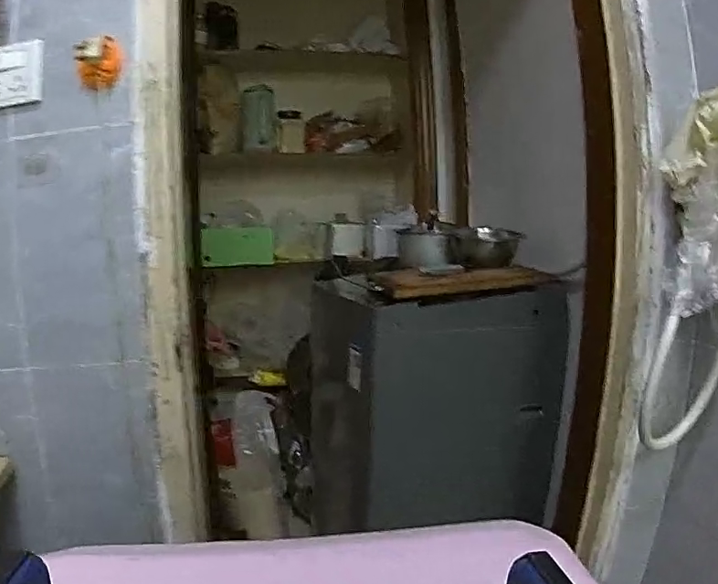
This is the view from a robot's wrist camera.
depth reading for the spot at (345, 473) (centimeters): 134
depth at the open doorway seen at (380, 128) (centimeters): 208
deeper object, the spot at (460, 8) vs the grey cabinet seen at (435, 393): spot at (460, 8)
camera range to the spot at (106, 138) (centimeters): 63
